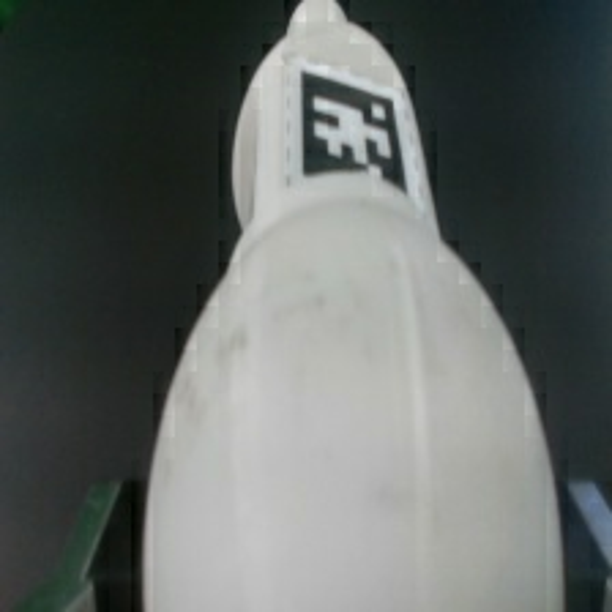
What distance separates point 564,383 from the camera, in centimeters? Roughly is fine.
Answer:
11 cm
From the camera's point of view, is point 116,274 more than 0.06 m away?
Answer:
Yep
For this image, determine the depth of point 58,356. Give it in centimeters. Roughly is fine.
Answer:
13 cm
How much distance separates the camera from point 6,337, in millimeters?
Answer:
132 mm
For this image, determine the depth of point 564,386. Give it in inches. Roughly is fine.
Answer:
4 in
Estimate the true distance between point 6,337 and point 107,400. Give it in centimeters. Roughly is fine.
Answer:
4 cm
